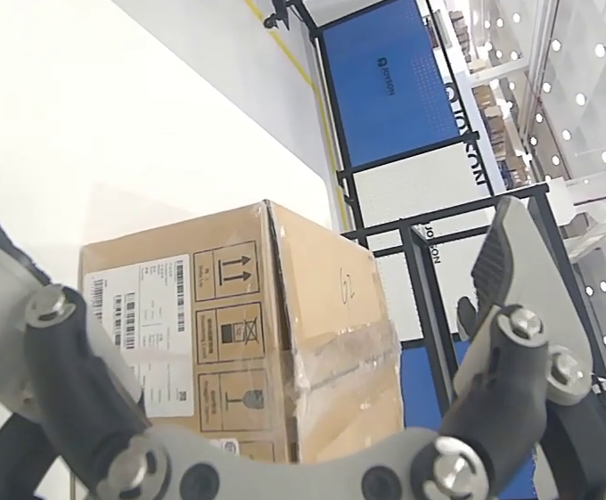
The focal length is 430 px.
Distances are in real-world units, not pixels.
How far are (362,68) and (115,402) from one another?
394.6 cm

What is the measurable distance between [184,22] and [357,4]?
96.03 inches

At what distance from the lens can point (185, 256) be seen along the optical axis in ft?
0.96

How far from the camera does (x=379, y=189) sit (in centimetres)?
346.6

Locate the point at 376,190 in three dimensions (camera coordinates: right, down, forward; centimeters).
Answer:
(60.1, -48.6, 347.9)

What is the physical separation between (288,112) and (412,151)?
1.13 metres

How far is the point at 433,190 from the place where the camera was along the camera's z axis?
3.30m

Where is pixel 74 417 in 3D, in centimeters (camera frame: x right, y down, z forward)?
(-3.4, 2.5, 6.6)

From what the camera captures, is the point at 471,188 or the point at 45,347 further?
the point at 471,188

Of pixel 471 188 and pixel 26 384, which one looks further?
pixel 471 188

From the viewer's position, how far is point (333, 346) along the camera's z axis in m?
0.33

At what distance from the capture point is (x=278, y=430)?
25.4 centimetres

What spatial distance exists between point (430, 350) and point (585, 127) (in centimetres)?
550.1

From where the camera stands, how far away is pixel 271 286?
0.880ft

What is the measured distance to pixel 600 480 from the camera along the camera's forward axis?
75 mm

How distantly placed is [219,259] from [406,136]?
3388mm

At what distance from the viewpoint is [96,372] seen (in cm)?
7.2

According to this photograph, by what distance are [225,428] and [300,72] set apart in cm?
338.3

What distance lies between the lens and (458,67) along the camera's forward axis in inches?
135.45

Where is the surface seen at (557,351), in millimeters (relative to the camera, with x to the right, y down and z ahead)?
(50, 20, 86)

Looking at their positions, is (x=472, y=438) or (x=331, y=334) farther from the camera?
(x=331, y=334)

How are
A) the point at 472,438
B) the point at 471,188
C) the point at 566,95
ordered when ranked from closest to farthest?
1. the point at 472,438
2. the point at 471,188
3. the point at 566,95

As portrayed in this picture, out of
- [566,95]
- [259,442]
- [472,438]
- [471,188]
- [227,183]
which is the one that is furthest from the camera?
[566,95]
